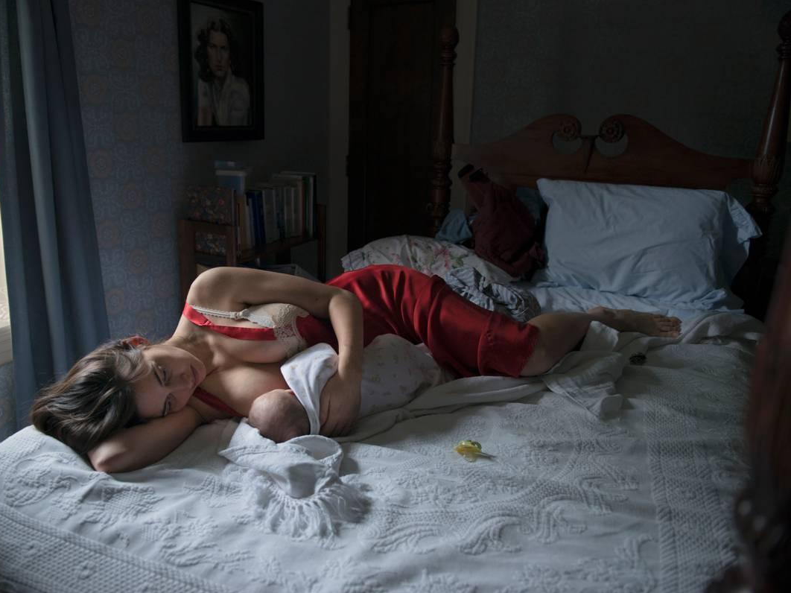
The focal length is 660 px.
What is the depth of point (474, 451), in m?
1.434
